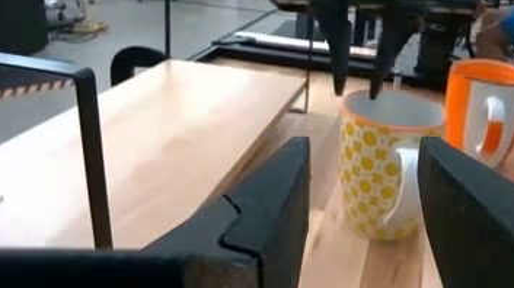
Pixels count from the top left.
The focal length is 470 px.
### Looking at this frame, how far are the fingertips from the yellow mug at (379, 165)?
25.4cm

